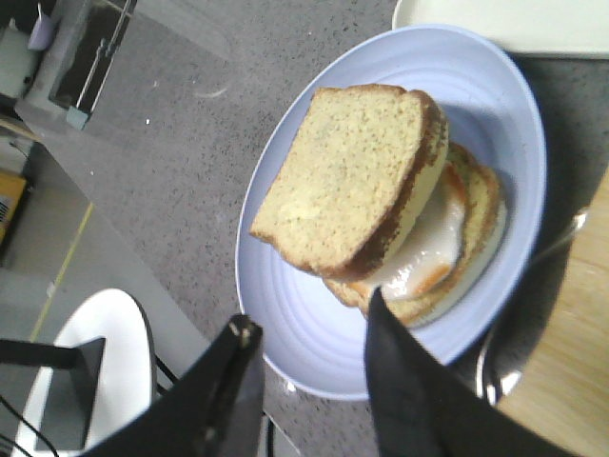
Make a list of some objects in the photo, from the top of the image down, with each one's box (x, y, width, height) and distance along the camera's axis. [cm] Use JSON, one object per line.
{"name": "white tray", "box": [392, 0, 217, 59], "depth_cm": 23.3}
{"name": "light purple plate", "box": [236, 25, 310, 375], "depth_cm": 30.1}
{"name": "bread slice", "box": [250, 85, 198, 196], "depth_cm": 23.8}
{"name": "bread slice", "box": [324, 143, 181, 184], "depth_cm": 22.5}
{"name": "wooden cutting board", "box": [499, 173, 110, 284], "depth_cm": 18.7}
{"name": "metal utensil", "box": [475, 207, 113, 199], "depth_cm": 21.8}

